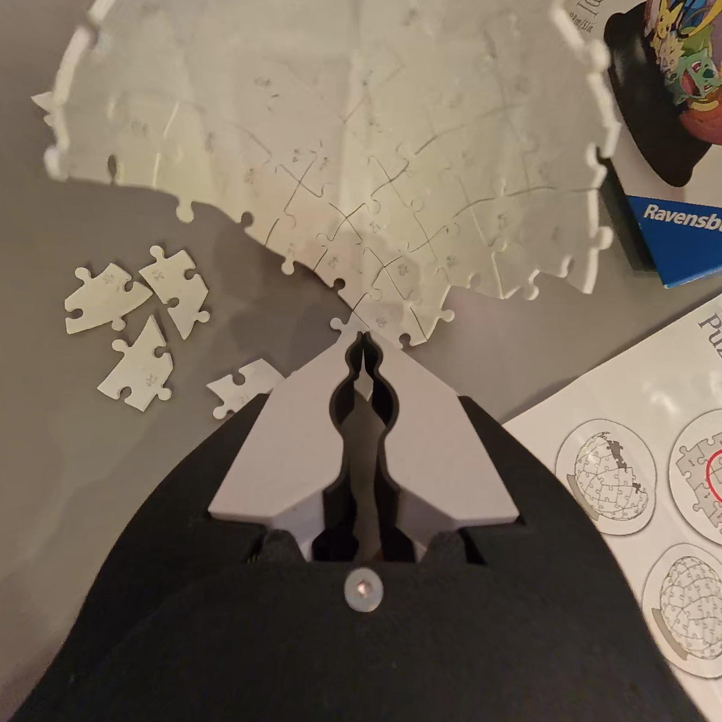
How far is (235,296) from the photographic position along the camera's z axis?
0.16 m

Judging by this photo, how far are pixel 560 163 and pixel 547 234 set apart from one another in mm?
19

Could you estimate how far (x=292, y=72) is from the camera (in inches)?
3.79

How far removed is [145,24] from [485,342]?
15.3 centimetres

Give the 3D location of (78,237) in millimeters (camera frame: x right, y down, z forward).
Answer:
(-137, -60, 160)

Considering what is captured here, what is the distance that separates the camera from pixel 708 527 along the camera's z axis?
14.7cm

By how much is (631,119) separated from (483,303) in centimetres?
10.2

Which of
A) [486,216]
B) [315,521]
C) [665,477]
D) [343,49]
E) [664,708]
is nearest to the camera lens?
[664,708]

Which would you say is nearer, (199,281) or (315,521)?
(315,521)

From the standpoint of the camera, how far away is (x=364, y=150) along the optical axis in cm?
11.6

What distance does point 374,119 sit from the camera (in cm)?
10.7

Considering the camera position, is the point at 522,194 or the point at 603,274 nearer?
the point at 522,194

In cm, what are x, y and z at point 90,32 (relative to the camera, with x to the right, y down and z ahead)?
(-5.6, -6.8, 6.9)

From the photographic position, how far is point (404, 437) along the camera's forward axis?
82 millimetres

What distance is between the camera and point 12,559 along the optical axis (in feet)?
0.46

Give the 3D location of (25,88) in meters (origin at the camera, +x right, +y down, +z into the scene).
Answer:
(-0.171, -0.139, 0.170)

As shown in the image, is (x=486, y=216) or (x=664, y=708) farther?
(x=486, y=216)

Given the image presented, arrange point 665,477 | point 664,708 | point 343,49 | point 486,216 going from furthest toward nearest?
1. point 665,477
2. point 486,216
3. point 343,49
4. point 664,708

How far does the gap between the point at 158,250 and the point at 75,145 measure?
0.08 meters

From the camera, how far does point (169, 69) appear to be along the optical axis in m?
0.08

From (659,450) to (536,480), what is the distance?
132 millimetres

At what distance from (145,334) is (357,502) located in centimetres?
12.5

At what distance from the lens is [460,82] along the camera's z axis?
0.297 feet
